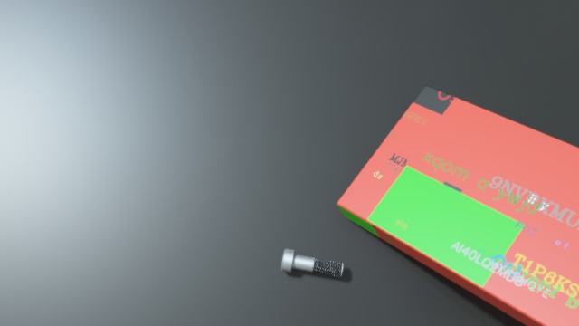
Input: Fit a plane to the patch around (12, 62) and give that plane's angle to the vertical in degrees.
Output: roughly 90°
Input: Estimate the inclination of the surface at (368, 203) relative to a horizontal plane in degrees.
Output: roughly 26°
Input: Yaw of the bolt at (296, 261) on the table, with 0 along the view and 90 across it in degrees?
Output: roughly 77°
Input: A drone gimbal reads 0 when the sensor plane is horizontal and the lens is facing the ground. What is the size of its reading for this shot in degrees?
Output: roughly 15°
